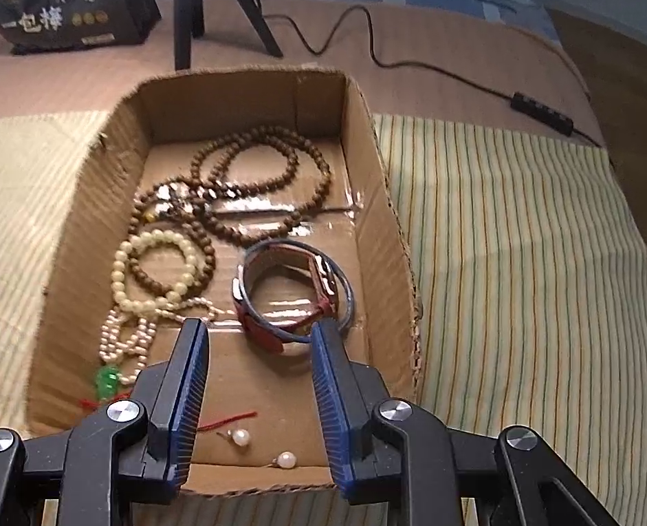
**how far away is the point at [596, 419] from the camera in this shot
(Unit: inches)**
Approximately 8.6 inches.

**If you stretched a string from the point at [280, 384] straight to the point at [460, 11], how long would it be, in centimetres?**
It comes to 55.1 centimetres.

